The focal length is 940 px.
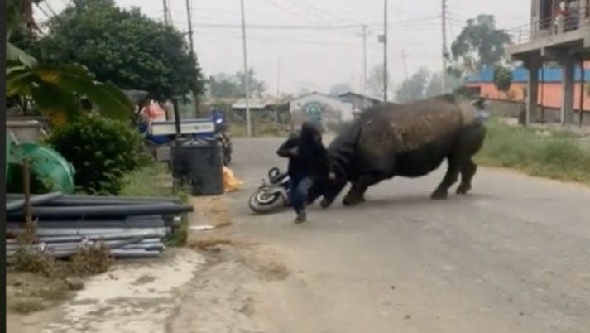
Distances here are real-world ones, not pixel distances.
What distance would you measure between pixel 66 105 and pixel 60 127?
4194 mm

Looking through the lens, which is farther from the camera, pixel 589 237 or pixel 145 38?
pixel 145 38

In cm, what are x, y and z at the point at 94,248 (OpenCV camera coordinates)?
(-193, 78, 907)

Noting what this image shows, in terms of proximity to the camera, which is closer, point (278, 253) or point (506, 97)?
point (278, 253)

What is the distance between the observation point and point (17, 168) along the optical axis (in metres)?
11.2

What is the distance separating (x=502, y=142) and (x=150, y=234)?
61.9 feet

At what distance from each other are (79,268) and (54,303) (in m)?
1.33

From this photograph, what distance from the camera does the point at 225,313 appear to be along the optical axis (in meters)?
7.47

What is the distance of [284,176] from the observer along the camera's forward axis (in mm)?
15328

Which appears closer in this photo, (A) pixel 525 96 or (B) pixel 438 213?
(B) pixel 438 213

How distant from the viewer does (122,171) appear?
14.8 m

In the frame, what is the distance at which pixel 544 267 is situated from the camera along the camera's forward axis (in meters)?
9.45

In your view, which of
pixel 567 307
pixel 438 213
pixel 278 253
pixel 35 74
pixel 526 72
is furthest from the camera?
pixel 526 72

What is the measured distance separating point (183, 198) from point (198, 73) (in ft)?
45.1

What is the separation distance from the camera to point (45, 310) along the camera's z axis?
714cm

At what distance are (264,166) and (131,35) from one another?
6.32 metres

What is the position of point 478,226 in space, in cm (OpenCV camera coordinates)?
(242, 79, 1244)

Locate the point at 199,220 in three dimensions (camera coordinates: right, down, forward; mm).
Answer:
(-1455, 829, 14414)

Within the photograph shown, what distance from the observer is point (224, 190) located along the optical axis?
1920 cm

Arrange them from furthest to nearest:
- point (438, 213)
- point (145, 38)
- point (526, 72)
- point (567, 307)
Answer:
point (526, 72) > point (145, 38) > point (438, 213) > point (567, 307)

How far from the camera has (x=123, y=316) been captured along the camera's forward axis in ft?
23.2

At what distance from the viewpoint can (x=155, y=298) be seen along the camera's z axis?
779 cm

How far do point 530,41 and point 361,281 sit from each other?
1561 inches
